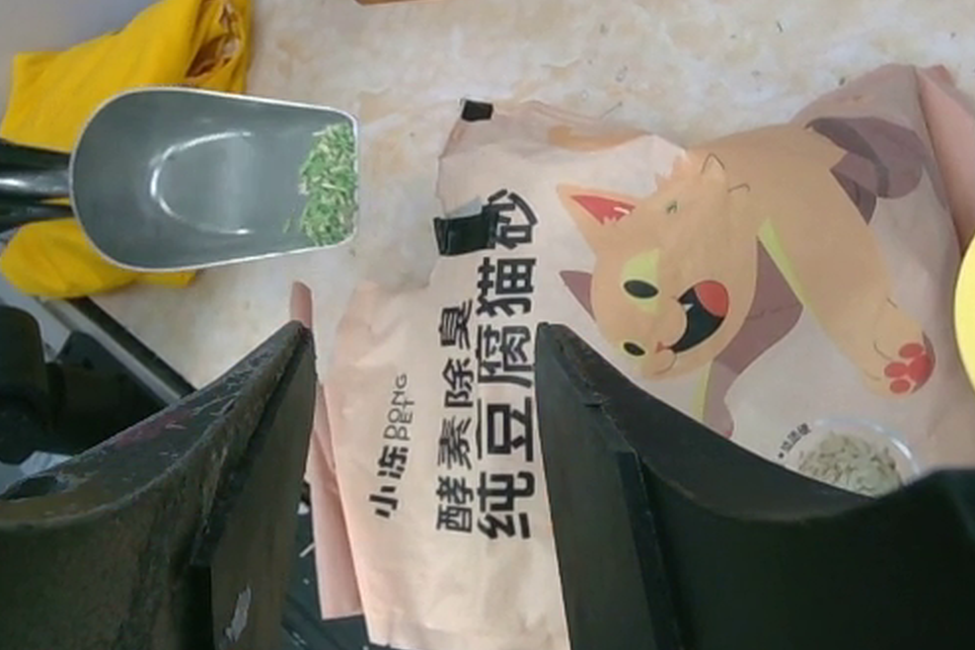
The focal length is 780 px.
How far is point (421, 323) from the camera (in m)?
0.38
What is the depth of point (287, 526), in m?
0.12
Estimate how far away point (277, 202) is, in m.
0.34
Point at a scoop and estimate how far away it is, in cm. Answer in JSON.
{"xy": [178, 180], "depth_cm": 36.5}
